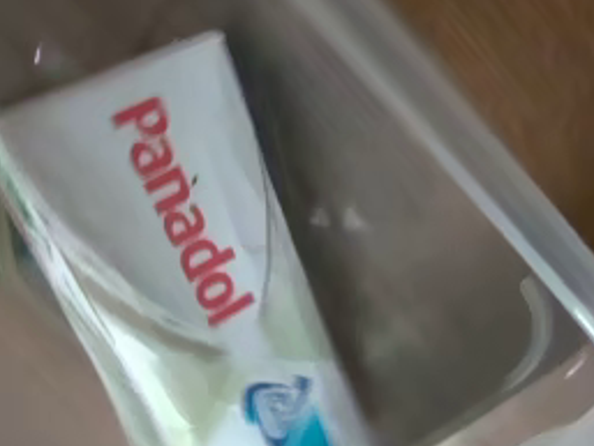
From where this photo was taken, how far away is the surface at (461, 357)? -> Approximately 20.2 centimetres.
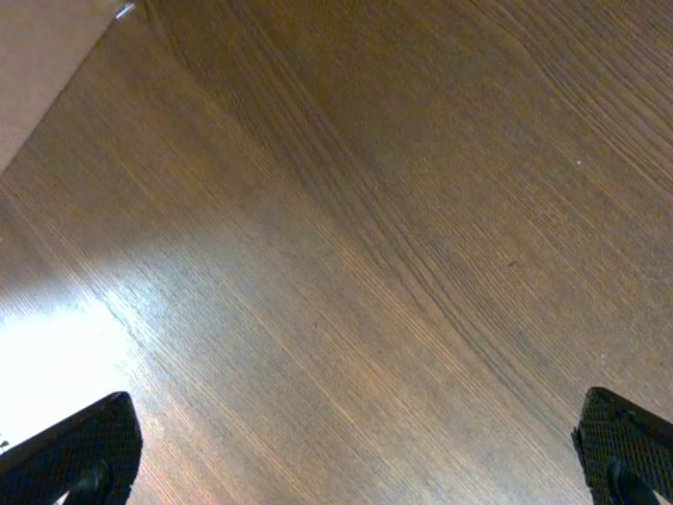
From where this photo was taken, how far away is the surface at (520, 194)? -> Approximately 30.8 centimetres.
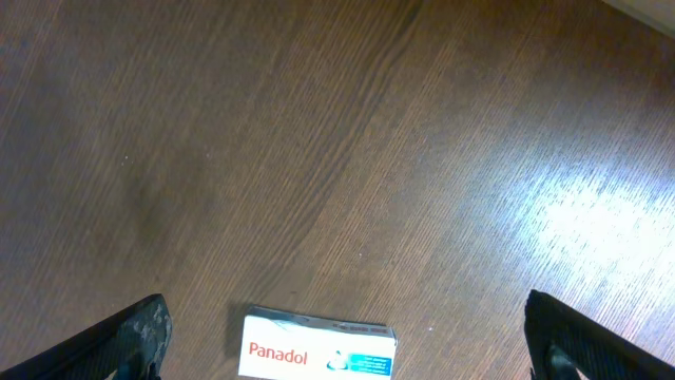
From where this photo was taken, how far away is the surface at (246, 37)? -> Approximately 28.7 centimetres.
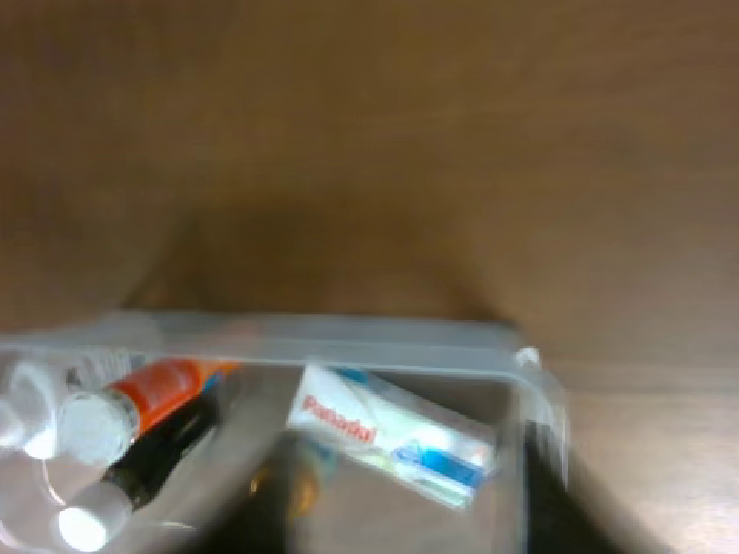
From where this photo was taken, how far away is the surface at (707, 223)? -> Approximately 27.2 centimetres.
